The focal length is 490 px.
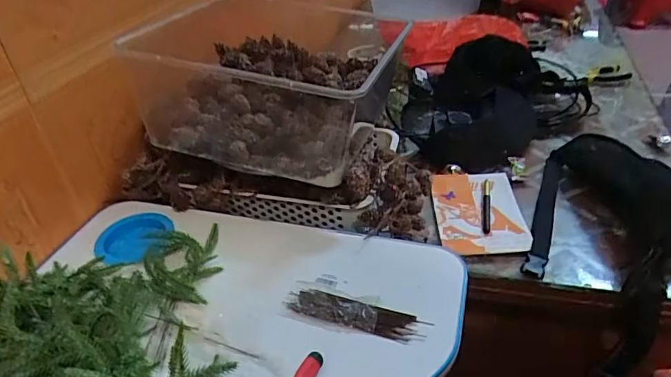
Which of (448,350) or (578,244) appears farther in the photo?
(578,244)

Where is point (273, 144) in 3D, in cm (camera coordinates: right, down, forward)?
(-7.6, -5.4, 60.5)

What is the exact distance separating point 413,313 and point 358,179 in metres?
0.170

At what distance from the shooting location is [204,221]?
2.080 ft

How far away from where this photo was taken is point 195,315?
0.501m

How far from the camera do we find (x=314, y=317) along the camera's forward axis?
48.8 centimetres

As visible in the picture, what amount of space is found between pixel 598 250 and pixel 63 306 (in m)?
0.645

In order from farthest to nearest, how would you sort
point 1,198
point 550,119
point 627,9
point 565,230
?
point 627,9, point 550,119, point 565,230, point 1,198

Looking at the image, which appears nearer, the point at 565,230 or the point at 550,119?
the point at 565,230

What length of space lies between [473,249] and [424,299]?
0.708ft

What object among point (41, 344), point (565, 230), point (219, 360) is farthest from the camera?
point (565, 230)

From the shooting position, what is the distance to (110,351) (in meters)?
0.432

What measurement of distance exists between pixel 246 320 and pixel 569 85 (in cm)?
80.2

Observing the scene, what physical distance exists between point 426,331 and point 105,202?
18.35 inches

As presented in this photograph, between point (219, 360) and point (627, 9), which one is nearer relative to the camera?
point (219, 360)

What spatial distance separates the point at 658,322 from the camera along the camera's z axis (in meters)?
0.620

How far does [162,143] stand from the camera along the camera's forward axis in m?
0.625

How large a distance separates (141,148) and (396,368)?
0.478 m

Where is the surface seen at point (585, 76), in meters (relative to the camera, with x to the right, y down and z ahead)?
(0.519, -0.231, 1.025)

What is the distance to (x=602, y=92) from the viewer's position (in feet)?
3.210

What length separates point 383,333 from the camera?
18.66 inches

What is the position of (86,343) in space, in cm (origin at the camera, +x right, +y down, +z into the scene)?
(-20.9, 13.0, 41.4)

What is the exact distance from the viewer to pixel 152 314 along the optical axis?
1.647 feet
